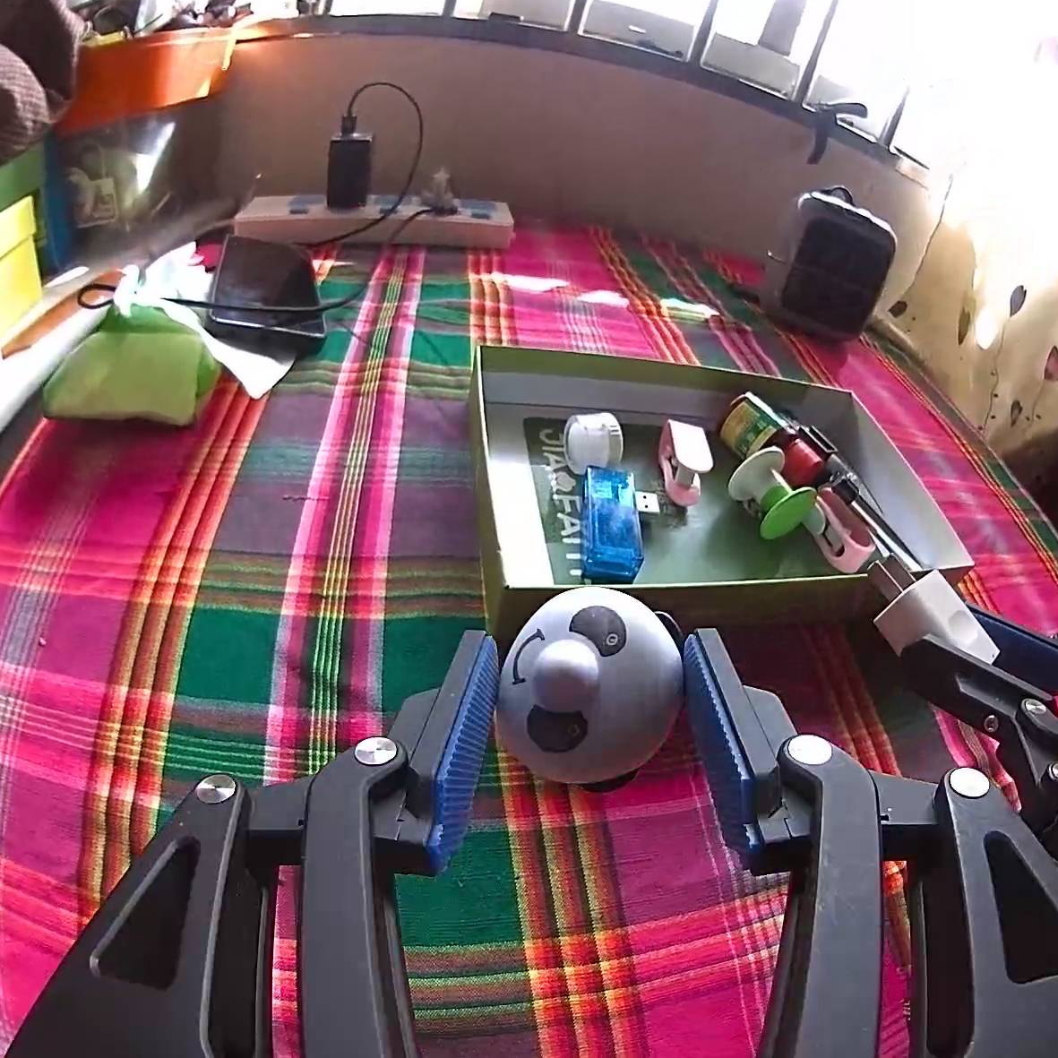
<question>Swinging the camera left or right: which one points it more away from the green pouch @ <141, 368>?
a. left b. right</question>
<answer>b</answer>
<question>In the camera image, which one lacks the other on its right side: the green pouch @ <141, 368> or the round white panda-faced toy @ <589, 679>?
a. the round white panda-faced toy b. the green pouch</question>
<answer>a</answer>
<question>Would the left arm have the shorter reach to the plaid cloth @ <236, 590>, if arms stood at the photo's left and right edges?
a. yes b. no</question>
<answer>a</answer>
